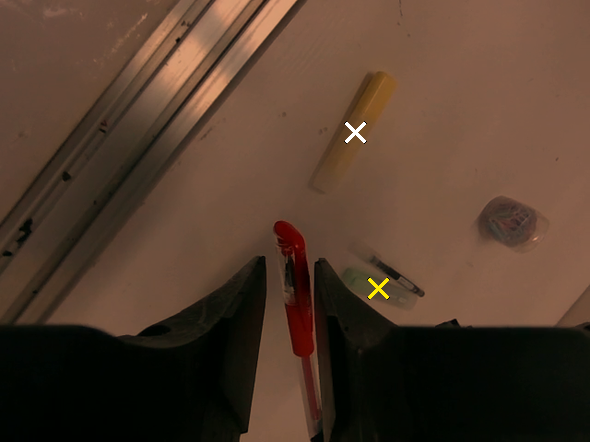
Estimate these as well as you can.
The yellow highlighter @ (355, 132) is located 211 millimetres from the end effector's fingertips.
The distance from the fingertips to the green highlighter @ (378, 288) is 283 millimetres.
